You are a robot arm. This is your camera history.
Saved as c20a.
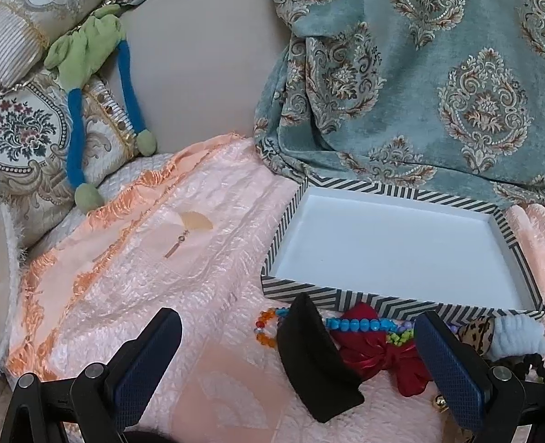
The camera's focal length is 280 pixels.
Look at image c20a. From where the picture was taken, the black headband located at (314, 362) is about 20.1 centimeters away.
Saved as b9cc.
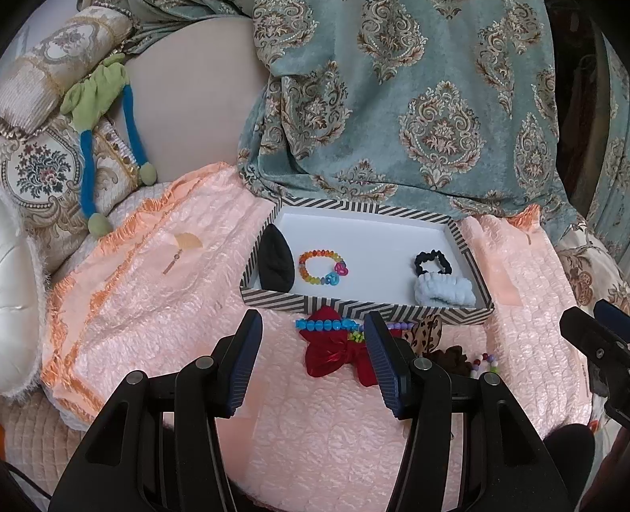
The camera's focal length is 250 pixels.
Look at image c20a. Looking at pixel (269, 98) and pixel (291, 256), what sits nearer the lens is pixel (291, 256).
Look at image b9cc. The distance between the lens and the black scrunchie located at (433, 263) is 36.8 centimeters.
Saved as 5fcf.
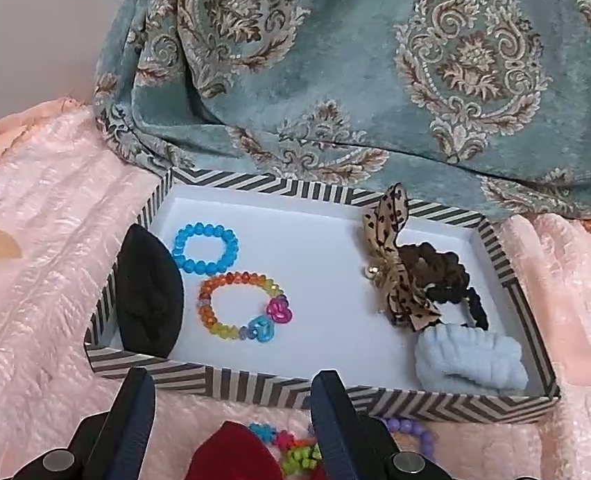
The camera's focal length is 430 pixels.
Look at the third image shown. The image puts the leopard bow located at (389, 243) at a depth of 37.5 centimeters.
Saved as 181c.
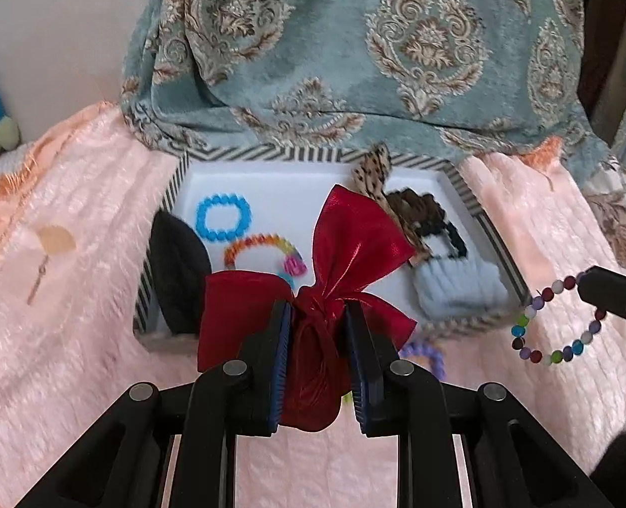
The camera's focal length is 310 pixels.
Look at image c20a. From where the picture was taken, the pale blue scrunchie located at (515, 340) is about 17.4 centimeters away.
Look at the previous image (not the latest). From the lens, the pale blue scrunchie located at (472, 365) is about 26.4 centimeters away.
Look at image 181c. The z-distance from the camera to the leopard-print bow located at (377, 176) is 31.5 centimeters.
